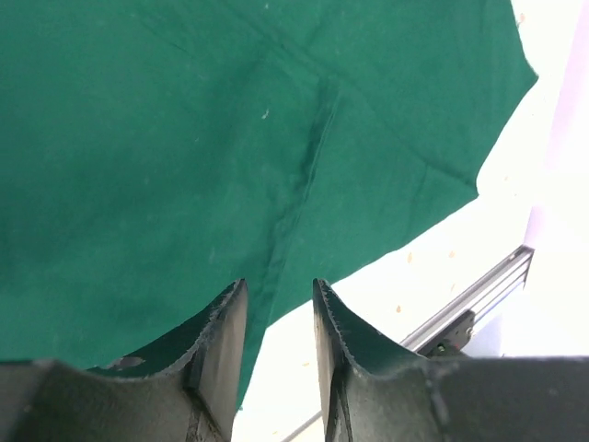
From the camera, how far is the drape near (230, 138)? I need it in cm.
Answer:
22.7 centimetres, roughly.
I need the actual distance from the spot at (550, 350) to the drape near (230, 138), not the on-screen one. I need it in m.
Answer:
My estimate is 0.785 metres.
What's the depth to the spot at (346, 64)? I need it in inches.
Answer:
Approximately 10.3 inches.
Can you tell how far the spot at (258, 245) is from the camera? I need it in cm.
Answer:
27.0 centimetres, roughly.
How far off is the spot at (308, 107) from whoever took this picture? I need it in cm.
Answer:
It's about 25.4 centimetres away.
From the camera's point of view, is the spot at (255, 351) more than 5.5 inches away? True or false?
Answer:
True
